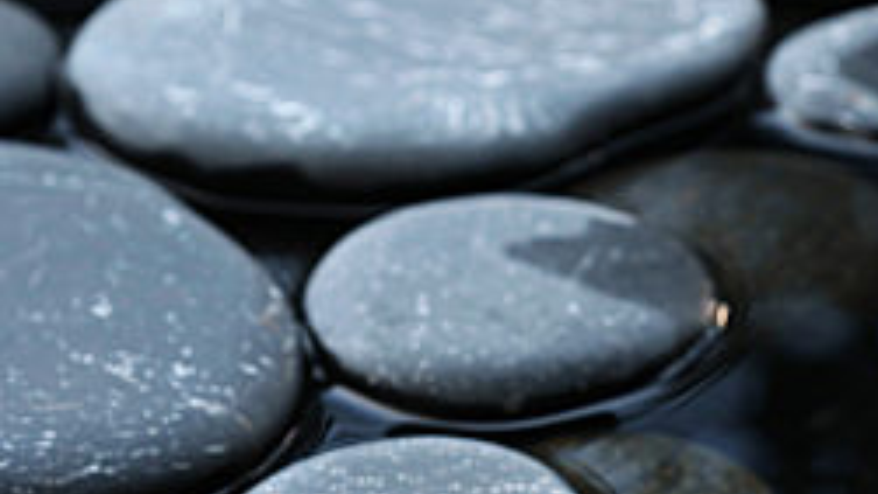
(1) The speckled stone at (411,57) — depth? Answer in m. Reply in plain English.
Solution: 1.22m from the camera.
